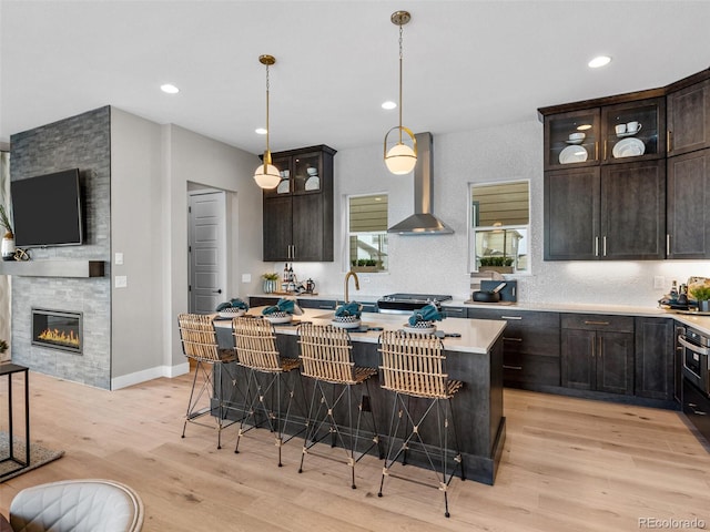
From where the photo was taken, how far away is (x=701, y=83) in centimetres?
358

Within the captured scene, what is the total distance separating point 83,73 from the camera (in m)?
3.60

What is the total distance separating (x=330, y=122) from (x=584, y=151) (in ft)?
9.44

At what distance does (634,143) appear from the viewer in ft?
13.6

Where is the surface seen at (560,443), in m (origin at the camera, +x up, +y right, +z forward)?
(-1.36, 1.57, 3.05)

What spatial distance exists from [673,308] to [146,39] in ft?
17.1

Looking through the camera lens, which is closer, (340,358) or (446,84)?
(340,358)

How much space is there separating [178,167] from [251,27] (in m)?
2.58

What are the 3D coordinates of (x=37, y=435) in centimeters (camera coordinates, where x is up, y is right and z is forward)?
(-136, -256, 321)

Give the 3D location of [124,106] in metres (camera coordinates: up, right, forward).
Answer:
(1.74, -2.51, 4.35)

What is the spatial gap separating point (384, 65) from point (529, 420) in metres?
3.34

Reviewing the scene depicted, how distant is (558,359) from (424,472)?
2.30 metres

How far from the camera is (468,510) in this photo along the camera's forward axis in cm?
223

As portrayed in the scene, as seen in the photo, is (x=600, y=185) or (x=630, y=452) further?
(x=600, y=185)

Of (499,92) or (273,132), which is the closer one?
(499,92)

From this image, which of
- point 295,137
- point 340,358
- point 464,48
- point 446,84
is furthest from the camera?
point 295,137

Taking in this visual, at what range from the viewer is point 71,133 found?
15.5ft

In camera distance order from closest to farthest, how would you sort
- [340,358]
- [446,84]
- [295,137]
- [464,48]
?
1. [340,358]
2. [464,48]
3. [446,84]
4. [295,137]

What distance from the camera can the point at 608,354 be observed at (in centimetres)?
396

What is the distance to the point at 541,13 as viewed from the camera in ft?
8.96

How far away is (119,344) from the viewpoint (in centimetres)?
444

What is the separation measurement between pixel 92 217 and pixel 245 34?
2.92m

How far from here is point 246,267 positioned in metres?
6.13
